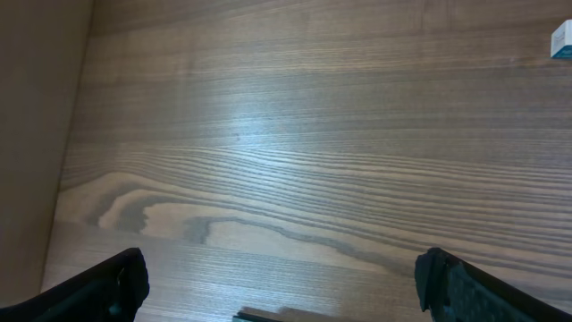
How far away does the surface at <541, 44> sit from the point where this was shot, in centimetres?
35.1 cm
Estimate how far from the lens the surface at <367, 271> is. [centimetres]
36.9 cm
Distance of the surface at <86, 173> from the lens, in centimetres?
54.0 cm
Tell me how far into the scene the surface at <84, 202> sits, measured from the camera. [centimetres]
53.1 cm
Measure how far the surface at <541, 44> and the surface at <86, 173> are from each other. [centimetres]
73.1 cm
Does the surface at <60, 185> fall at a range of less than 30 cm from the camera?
no
